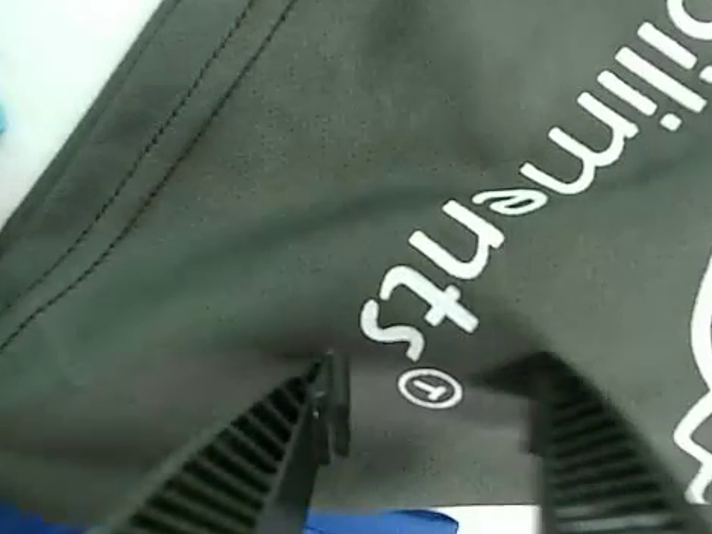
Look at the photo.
1. How far is the point at (400, 434) from me, looking through this camera? Tell me briefly.
Somewhere near 14.7 cm.
2. Give me the depth of the point at (53, 111). Tell me briefly.
The camera is 15.0 cm from the point at (53, 111).
3. The point at (703, 463) or the point at (213, 516): which one is nearer the camera? Tell me briefly.
The point at (213, 516) is nearer the lens.
4. Give the 3D distance separating the point at (585, 196) and the point at (703, 463). Tell me briefly.
6.5 cm or so.
